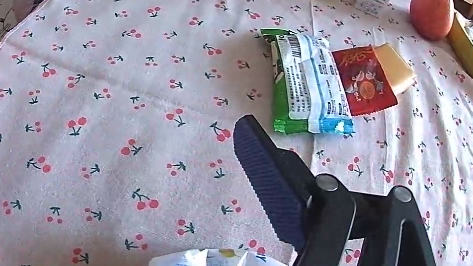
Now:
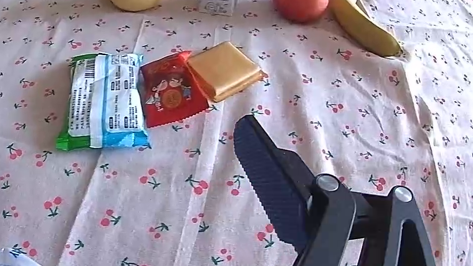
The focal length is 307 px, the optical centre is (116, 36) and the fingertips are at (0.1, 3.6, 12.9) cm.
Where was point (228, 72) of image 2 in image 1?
[396, 73]
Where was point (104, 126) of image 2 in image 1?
[322, 111]
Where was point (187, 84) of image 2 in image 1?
[379, 79]
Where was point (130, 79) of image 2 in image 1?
[333, 65]
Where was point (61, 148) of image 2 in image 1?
[279, 130]
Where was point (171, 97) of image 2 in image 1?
[366, 88]
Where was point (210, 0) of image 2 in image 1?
out of view
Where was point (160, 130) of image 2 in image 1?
[357, 119]
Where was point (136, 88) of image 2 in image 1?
[338, 75]
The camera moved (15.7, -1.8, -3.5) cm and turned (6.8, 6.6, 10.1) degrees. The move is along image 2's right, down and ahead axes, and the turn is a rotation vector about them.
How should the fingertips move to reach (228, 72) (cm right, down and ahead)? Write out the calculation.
Match in image 1: (396, 73)
Lens distortion: too large to triangulate
Depth by eye ≈ 27.3 cm
Right of the camera ≈ 10.5 cm
Down from the camera ≈ 3.4 cm
From the fingertips = (right, down, depth) - fingertips = (10.5, 3.4, 27.3) - (0.1, 3.6, 12.9) = (10.4, -0.2, 14.4) cm
Between the fingers? no
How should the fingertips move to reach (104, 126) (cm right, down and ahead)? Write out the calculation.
Match in image 1: (322, 111)
Lens distortion: too large to triangulate
Depth by eye ≈ 23.9 cm
Right of the camera ≈ -1.0 cm
Down from the camera ≈ 7.3 cm
From the fingertips = (right, down, depth) - fingertips = (-1.0, 7.3, 23.9) - (0.1, 3.6, 12.9) = (-1.1, 3.7, 11.0) cm
Between the fingers? no
